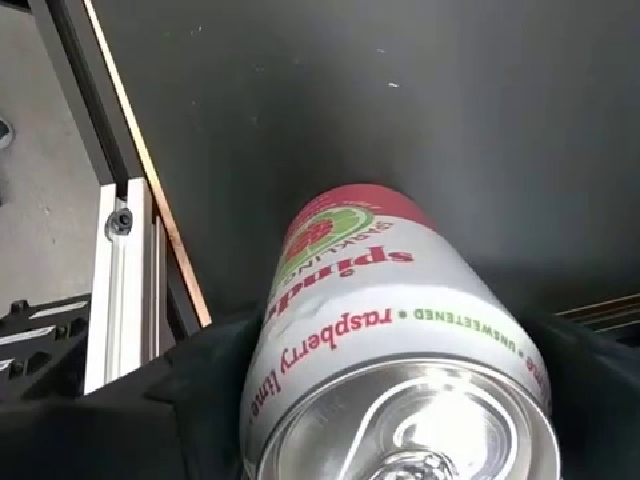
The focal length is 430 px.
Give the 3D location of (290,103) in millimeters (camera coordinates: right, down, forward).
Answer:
(-12, -56, 180)

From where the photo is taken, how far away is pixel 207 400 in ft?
0.219

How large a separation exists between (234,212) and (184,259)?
31 millimetres

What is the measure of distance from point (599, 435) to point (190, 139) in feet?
0.560

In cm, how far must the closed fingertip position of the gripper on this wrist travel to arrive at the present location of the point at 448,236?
9.8

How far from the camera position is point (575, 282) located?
0.198 meters

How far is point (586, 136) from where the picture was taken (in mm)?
180

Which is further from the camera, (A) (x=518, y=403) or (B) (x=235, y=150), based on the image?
(B) (x=235, y=150)

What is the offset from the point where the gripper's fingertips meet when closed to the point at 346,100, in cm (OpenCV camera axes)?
(-0.8, -7.7, 7.1)

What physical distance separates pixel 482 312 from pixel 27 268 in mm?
1151

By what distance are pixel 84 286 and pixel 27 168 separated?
27.5cm

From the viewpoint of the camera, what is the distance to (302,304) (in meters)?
0.090

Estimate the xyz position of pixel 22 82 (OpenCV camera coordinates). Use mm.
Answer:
(-589, -314, 899)

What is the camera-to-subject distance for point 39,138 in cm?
92.9

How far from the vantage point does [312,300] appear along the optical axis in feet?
0.291

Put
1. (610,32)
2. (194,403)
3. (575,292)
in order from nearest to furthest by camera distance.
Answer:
1. (194,403)
2. (610,32)
3. (575,292)

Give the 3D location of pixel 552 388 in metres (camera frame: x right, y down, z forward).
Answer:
(0.044, 0.028, 0.079)

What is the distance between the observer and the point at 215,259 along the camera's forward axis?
19.9 centimetres

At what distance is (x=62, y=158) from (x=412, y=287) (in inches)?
40.80

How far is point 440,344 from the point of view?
7.5 cm

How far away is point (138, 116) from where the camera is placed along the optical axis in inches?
7.16

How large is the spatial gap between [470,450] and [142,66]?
175mm

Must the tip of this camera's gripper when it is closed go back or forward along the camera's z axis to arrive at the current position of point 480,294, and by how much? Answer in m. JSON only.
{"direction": "back", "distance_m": 0.022}

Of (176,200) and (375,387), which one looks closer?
(375,387)

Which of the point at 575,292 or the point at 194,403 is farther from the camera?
the point at 575,292

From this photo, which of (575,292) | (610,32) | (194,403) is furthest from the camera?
(575,292)

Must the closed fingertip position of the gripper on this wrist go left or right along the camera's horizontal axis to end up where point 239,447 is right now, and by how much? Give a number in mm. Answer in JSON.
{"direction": "left", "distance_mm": 33}
